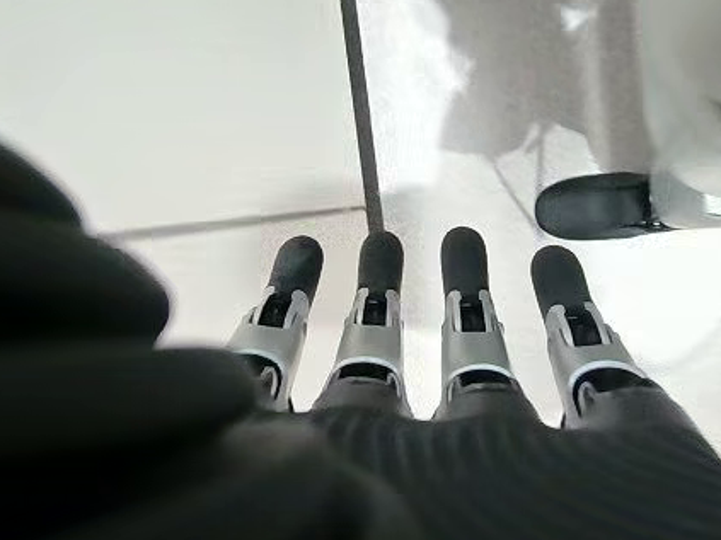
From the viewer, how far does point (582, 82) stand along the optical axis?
0.506 m

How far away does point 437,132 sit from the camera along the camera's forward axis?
56.6cm

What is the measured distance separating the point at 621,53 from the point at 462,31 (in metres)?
0.164

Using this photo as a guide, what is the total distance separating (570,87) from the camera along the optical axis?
1.678 feet

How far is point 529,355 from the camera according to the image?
0.562 m

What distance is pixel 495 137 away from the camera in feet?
1.785

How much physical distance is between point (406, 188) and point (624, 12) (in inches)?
11.08

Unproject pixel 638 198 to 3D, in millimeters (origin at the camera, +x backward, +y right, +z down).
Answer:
(-459, 257, -67)

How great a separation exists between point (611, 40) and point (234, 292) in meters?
0.442

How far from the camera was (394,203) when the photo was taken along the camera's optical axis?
0.595 m

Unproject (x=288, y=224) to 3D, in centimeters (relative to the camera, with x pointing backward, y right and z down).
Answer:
(-40.5, -5.7, -3.7)

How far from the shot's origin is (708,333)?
1.625ft

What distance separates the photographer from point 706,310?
0.494 m

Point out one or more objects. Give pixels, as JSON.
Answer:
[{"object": "pale floor", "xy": [137, 26]}]
